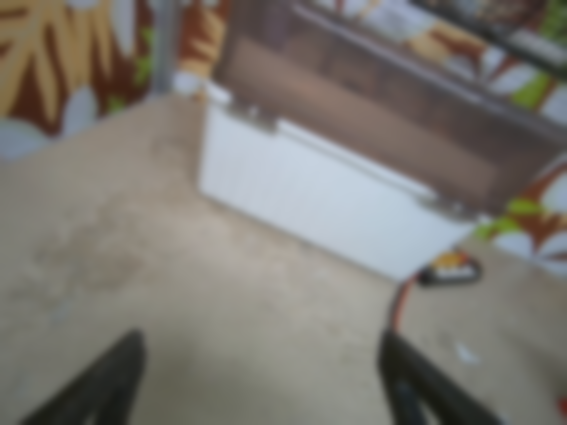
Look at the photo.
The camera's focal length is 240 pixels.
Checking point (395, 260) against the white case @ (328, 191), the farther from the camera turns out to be point (395, 260).
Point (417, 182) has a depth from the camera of 25 cm.
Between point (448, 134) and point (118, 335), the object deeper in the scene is point (448, 134).
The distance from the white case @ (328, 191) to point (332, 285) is 11 cm.
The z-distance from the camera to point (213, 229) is 28 cm.
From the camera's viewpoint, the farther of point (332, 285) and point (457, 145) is point (332, 285).
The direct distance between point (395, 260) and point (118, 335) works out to 31 cm.
